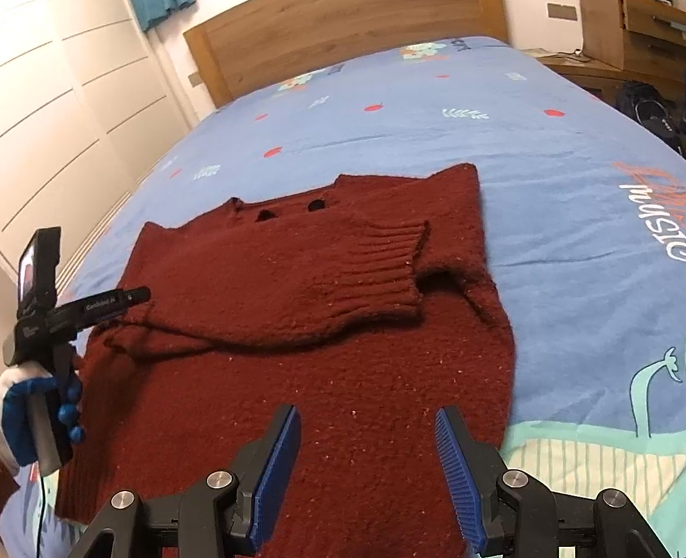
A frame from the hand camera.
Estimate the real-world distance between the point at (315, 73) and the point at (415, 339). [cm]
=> 149.7
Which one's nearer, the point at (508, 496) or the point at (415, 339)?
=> point at (508, 496)
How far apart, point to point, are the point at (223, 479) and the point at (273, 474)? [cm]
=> 1.4
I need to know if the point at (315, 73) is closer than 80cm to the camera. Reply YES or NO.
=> NO
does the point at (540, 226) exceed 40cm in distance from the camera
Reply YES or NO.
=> NO
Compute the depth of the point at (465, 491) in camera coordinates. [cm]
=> 7.0
